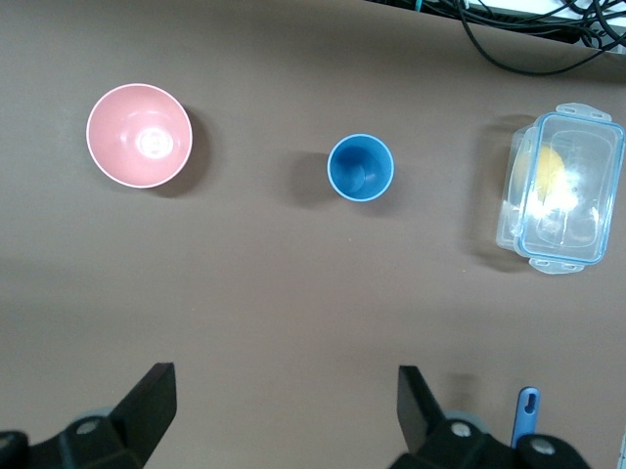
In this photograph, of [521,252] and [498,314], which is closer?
[521,252]

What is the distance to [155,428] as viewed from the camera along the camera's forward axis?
0.130 meters

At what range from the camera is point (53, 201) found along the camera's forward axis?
21.31 inches

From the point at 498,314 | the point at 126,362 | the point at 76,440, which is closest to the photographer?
the point at 76,440

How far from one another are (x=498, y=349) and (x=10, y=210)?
0.769 m

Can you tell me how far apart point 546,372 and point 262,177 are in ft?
1.826

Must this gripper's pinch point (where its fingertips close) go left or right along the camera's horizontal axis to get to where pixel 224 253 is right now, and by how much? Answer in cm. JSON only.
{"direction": "left", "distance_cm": 12.5}

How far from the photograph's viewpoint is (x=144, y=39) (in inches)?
21.09

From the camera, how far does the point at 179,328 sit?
56.7 cm

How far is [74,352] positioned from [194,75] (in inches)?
17.51

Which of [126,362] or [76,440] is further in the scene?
[126,362]

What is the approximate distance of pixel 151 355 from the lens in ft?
1.859

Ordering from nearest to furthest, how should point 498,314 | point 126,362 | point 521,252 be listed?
point 521,252, point 126,362, point 498,314

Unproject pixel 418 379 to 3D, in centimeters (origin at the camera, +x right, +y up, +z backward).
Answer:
(3.7, -5.1, -13.4)

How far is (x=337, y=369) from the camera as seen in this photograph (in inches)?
23.22

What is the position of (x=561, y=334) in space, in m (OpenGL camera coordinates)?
(0.404, -0.162, -0.614)

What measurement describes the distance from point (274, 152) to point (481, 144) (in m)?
0.320

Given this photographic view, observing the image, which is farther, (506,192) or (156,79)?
(506,192)

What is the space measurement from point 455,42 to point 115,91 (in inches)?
19.32

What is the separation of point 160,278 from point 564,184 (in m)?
0.598

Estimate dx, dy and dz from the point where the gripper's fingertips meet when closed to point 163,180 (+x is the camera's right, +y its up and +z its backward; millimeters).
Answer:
(-193, 135, -343)

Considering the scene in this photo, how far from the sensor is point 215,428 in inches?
22.91

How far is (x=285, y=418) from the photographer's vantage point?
58.9 centimetres

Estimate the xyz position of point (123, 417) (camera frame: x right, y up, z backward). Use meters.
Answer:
(-0.058, -0.055, -0.113)

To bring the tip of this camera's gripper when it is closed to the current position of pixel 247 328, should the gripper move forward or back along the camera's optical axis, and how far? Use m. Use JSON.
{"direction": "forward", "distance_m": 0.411}

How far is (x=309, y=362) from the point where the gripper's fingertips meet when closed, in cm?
44.4

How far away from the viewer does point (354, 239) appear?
0.578m
